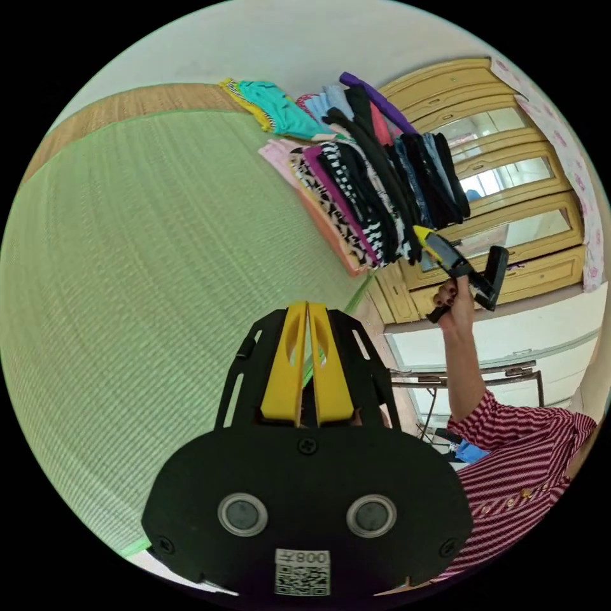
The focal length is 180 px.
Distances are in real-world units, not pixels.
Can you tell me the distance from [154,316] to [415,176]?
1428mm

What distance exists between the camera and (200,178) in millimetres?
395

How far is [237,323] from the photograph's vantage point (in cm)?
42.3

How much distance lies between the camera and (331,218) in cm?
59.3

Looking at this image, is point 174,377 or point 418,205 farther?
point 418,205

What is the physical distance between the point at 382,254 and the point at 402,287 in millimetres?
1833

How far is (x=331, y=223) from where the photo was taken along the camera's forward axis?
1.996 feet

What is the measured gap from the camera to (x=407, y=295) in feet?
7.06

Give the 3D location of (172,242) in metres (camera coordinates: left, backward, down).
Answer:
(0.327, -0.338, -0.167)

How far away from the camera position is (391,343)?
2.76 m

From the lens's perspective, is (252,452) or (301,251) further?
(301,251)

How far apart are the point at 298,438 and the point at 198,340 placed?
0.39 meters

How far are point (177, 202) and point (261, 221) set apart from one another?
10.52 inches

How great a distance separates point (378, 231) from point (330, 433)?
2.007 ft

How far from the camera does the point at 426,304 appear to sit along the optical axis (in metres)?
2.07

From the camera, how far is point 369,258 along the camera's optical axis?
0.60 metres

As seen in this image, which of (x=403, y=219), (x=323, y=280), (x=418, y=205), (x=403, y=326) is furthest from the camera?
(x=403, y=326)

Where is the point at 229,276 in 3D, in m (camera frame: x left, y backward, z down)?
(0.202, -0.429, -0.091)

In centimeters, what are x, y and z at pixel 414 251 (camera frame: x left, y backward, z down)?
(-35.4, -50.8, -20.0)

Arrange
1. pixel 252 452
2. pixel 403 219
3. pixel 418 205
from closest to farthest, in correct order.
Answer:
pixel 252 452, pixel 403 219, pixel 418 205

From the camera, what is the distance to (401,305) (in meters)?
2.33

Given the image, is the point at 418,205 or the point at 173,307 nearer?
the point at 173,307

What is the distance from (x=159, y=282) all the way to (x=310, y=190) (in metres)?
0.57
